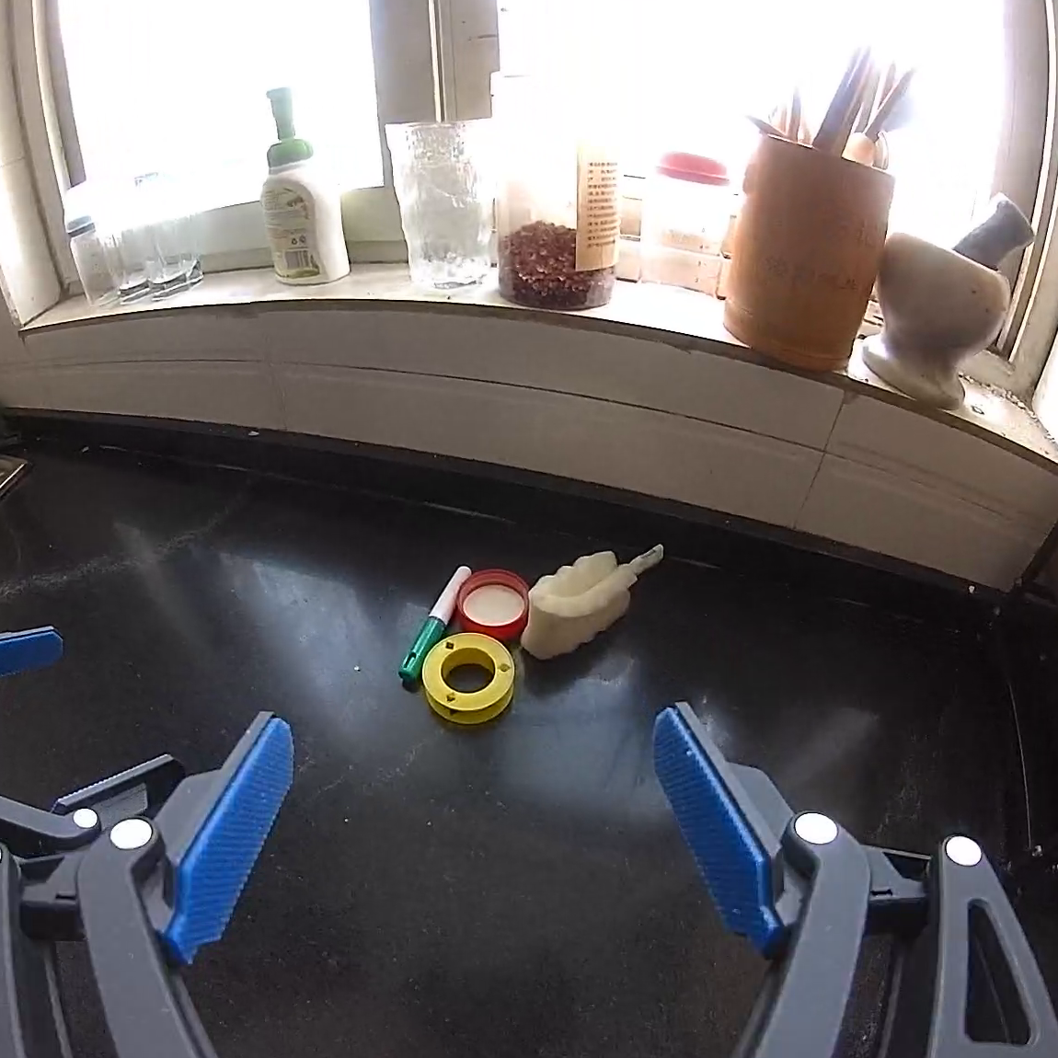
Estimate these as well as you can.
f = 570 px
Prompt: width of the yellow spool (meters)? A rough figure will do.
Response: 0.06 metres

Prompt: Tell me how far into the scene the yellow spool sits, measured from the camera. Report lengths in meters. A rough figure will do.
Response: 0.33 metres

